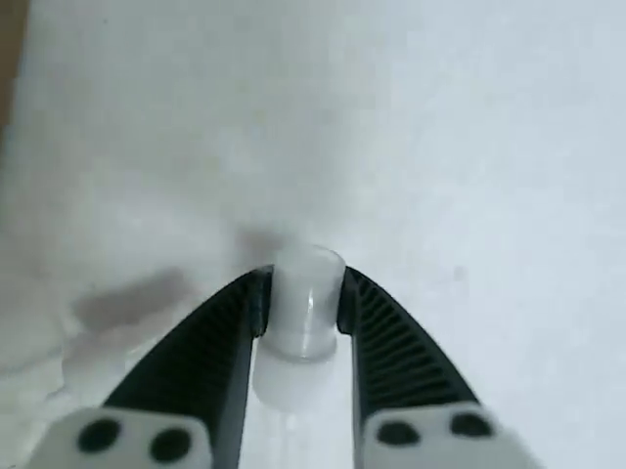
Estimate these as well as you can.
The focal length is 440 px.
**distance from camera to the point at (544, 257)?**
0.138 m

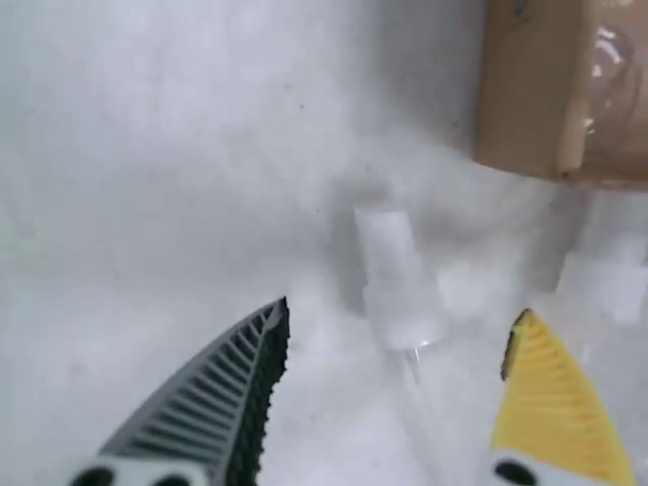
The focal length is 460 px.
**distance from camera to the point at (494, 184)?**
0.146 m

